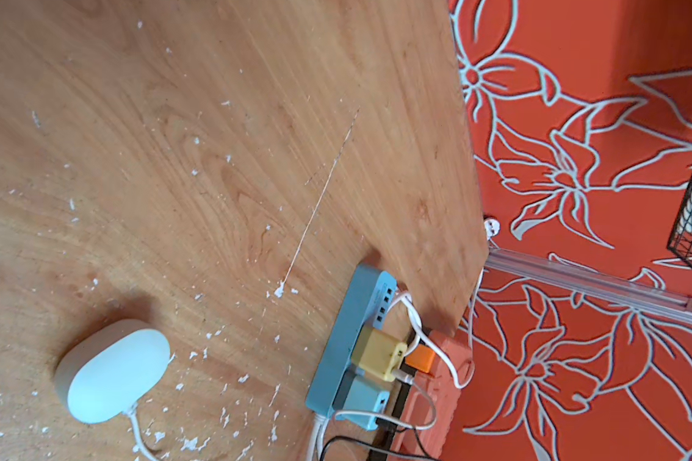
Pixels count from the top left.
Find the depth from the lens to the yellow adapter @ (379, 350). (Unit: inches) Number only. 16.2
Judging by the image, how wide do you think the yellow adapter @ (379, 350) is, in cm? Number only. 4.8
